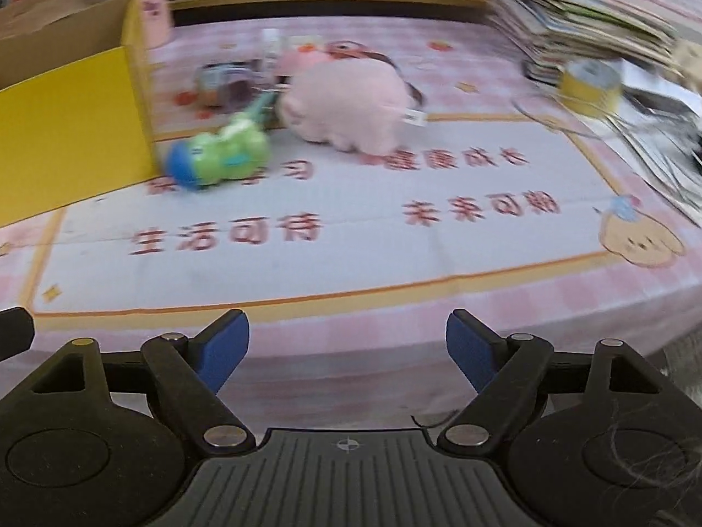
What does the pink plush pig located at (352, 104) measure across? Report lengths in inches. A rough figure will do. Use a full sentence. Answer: In reality, the pink plush pig located at (352, 104) is 4 in wide.
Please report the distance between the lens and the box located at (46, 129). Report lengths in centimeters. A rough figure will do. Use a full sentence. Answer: From where the picture was taken, the box located at (46, 129) is about 24 cm away.
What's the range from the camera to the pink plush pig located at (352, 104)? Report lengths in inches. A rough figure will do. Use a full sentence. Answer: In this image, the depth of the pink plush pig located at (352, 104) is roughly 12 in.
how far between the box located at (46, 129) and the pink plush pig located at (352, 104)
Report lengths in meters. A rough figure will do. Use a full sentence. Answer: The distance from the box located at (46, 129) to the pink plush pig located at (352, 104) is 0.24 m.
